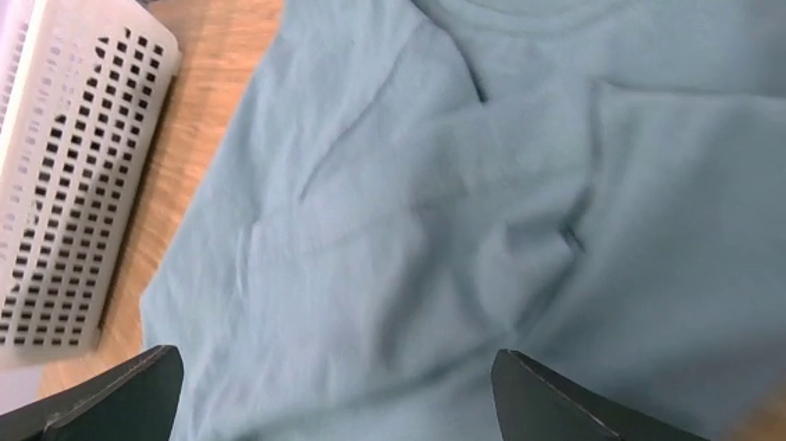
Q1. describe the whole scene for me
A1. A crumpled blue-grey cloth covers most of a wooden surface, with a pale perforated object at the upper left. Two dark gripper fingers poke in along the bottom edge. The image is a bit blurry, especially toward the right.

Q2. Estimate how far the point near (507, 6) sits to the left or right of the gripper tips.
A2. right 0.057 m

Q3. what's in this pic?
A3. A wrist-camera view of a rumpled blue-grey cloth on a wooden surface, with dark gripper fingers at the bottom and a pale object full of holes at the left.

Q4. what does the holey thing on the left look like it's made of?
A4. Looks like plastic

